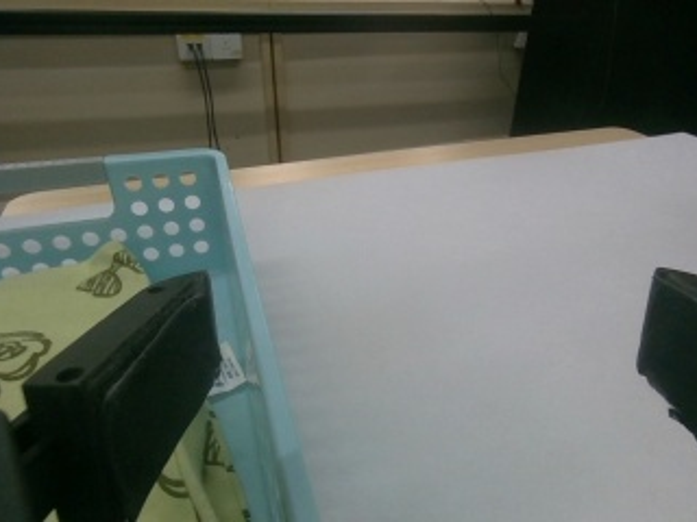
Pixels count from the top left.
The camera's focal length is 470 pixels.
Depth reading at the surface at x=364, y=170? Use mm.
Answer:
536 millimeters
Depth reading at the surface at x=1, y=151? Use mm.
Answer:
1267 millimeters
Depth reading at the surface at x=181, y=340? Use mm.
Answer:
82 millimeters
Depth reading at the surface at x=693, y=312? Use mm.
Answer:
75 millimeters
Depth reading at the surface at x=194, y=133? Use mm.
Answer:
1420 millimeters
